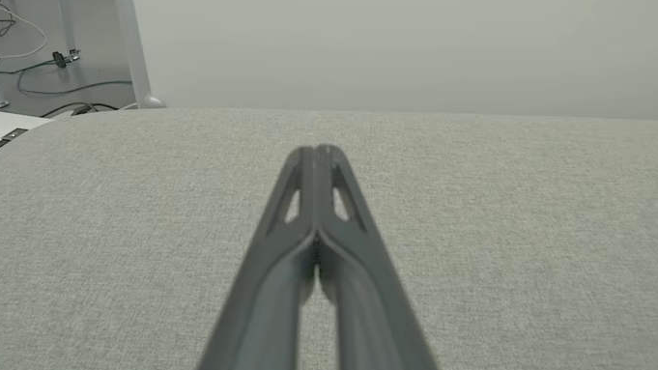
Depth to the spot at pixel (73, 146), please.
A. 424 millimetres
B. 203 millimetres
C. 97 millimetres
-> A. 424 millimetres
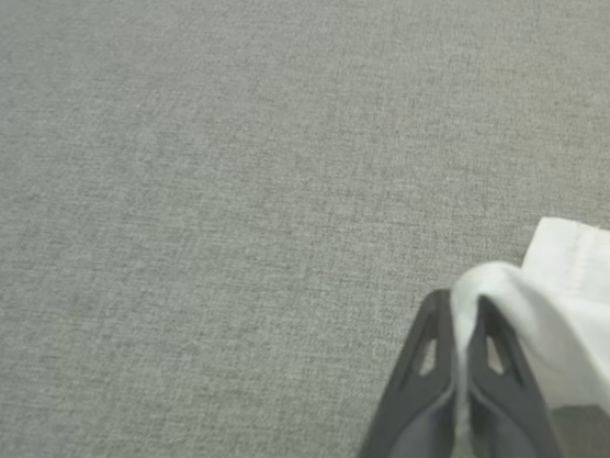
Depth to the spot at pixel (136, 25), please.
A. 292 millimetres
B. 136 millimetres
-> A. 292 millimetres
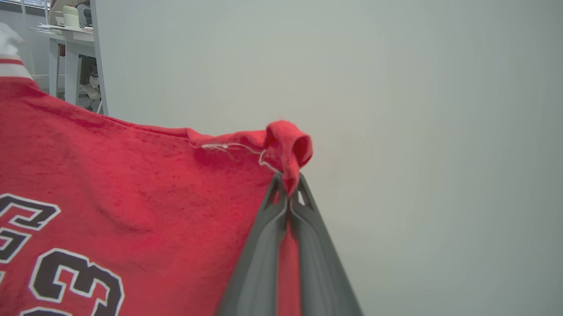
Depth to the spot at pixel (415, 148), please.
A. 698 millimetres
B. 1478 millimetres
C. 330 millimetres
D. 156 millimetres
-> C. 330 millimetres
